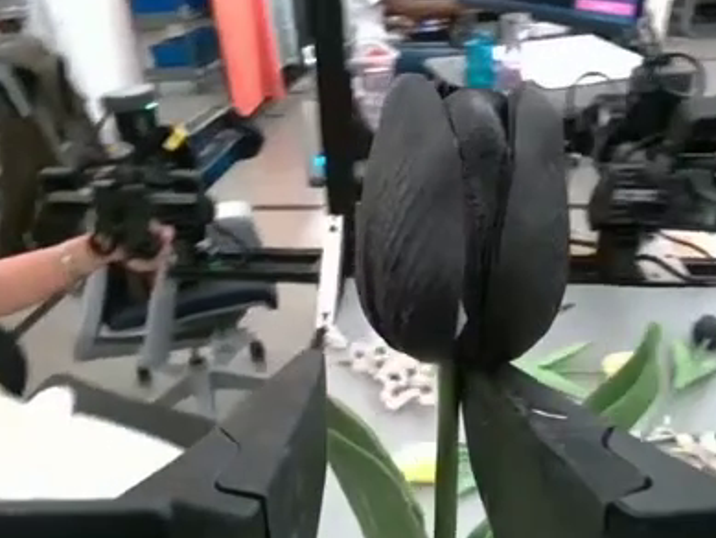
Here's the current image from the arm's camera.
From the camera's viewpoint, is the spot at pixel <15, 94> closer in than the spot at pixel <8, 306>? (yes/no)
Answer: no
From the camera's viewpoint, is the spot at pixel <499, 209> closer in than the spot at pixel <260, 76>? (yes/no)
Answer: yes
From the camera's viewpoint, is the spot at pixel <0, 32> closer in than the spot at pixel <32, 194>? (yes/no)
Answer: no
